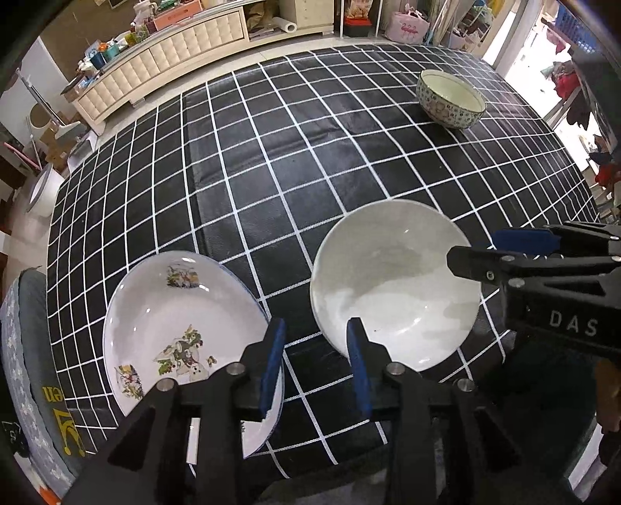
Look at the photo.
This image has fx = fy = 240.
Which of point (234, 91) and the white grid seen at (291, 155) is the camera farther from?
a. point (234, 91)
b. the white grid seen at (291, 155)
a.
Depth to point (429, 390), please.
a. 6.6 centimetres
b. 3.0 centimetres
a.
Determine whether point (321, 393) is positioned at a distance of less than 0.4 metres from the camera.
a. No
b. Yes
b.
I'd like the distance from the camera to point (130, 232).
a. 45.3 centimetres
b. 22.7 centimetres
b.
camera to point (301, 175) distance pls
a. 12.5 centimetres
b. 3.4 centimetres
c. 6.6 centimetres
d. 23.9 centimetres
d.
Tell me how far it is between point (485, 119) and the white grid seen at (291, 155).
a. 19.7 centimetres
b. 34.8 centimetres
b.
